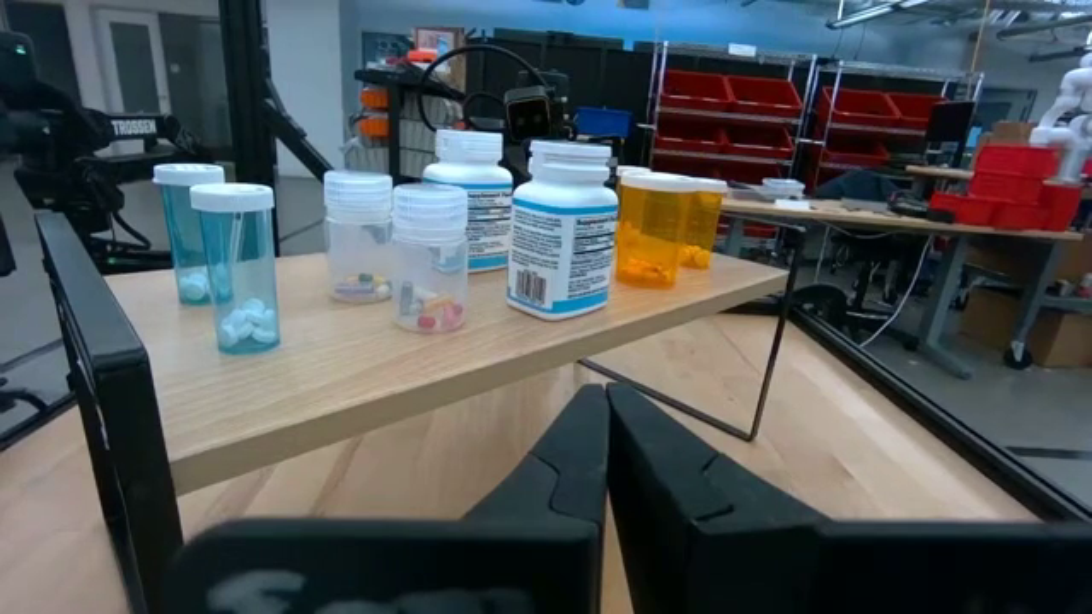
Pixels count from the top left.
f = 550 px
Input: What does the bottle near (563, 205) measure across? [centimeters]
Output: Approximately 4.9 centimeters.
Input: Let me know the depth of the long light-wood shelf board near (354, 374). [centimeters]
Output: Approximately 19.5 centimeters.
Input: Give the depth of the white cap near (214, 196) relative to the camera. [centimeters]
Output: Approximately 18.7 centimeters.
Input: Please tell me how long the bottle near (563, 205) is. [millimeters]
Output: Approximately 81 millimeters.
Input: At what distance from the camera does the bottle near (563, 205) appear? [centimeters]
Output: Approximately 24.8 centimeters.
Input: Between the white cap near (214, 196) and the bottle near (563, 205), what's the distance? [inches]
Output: Approximately 5.4 inches.
